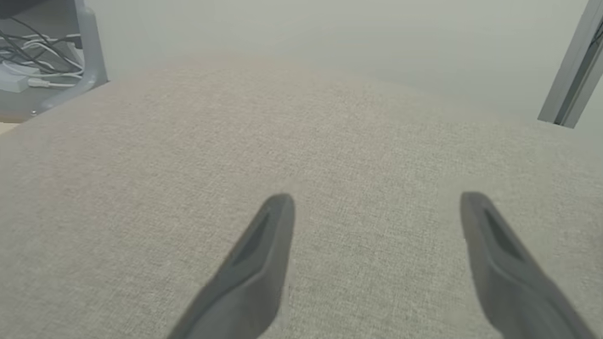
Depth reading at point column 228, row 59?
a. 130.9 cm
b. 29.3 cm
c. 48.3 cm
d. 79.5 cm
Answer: c
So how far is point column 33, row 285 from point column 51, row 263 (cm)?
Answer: 1.3 cm.
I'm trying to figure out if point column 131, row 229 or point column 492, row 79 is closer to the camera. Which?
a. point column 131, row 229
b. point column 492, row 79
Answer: a
